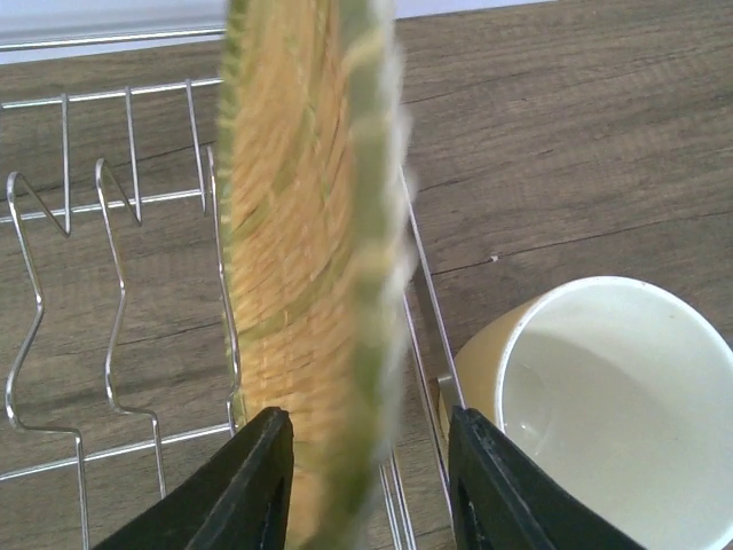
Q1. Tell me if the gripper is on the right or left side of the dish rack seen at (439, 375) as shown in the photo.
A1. left

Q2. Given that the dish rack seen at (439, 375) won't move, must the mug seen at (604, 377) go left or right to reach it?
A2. left

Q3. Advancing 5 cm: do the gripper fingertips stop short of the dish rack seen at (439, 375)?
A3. yep

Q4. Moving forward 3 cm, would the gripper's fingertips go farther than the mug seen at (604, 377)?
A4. nope

